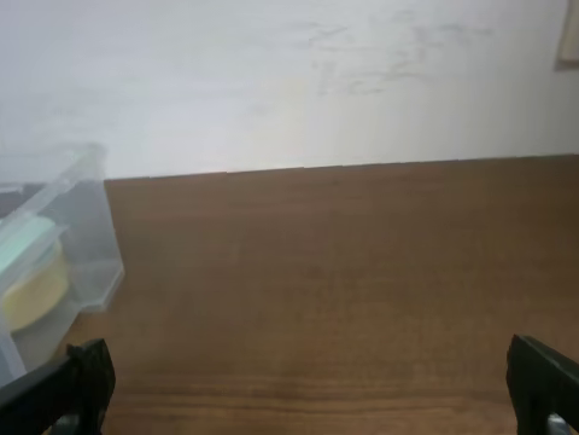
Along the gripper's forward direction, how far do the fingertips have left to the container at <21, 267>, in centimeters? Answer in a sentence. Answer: For the fingertips to be even with the container at <21, 267>, the arm must advance 14.5 centimeters.
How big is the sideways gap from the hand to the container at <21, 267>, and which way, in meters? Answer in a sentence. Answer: The lateral move that lines the hand up with the container at <21, 267> is 0.185 meters to the left.
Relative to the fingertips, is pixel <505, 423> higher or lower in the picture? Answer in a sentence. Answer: Pixel <505, 423> is lower in the picture.
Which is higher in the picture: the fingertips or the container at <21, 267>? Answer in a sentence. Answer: In the picture, the container at <21, 267> appears higher than the fingertips.
